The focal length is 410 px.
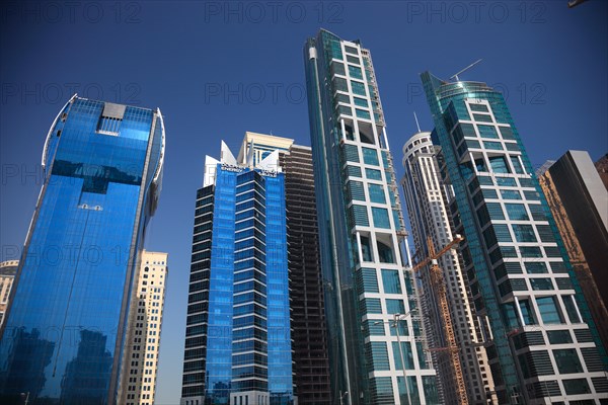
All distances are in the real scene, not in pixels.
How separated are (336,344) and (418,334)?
1508 centimetres

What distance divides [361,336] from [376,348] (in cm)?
395

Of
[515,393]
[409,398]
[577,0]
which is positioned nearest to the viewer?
[577,0]

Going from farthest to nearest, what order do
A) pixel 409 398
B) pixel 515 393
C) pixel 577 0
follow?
pixel 515 393 > pixel 409 398 > pixel 577 0

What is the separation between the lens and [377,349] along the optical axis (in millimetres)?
69500

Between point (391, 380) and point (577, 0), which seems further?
point (391, 380)

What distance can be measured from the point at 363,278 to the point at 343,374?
18071mm

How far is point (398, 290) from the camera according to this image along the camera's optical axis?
77.1 meters

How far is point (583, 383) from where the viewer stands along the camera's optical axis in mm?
78750

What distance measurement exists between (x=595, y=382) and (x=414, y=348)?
124 ft

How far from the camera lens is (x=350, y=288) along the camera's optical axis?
78188 millimetres

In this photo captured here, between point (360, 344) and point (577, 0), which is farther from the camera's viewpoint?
point (360, 344)

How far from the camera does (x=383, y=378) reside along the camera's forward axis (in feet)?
222

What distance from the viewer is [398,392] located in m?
66.9

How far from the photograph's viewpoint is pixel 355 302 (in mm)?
76062

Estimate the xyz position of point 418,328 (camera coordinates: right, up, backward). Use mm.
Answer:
(21028, -23271, -76500)

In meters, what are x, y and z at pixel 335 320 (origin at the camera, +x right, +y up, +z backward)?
(6.15, -22.75, -79.94)

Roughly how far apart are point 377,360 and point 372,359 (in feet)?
2.74

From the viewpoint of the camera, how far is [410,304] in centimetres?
7750

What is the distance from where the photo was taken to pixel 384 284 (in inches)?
3012

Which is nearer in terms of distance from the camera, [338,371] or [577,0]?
[577,0]

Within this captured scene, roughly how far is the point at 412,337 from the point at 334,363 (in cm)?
1619

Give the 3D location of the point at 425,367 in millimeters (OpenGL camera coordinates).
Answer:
(20822, -28315, -71312)
